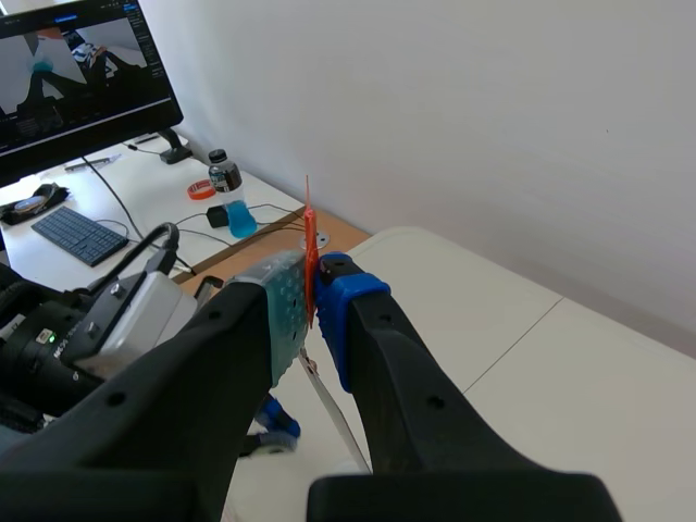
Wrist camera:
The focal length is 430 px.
Input: Tell which is farther away: the spot at pixel (546, 206) or the spot at pixel (64, 101).
a: the spot at pixel (64, 101)
b: the spot at pixel (546, 206)
Output: a
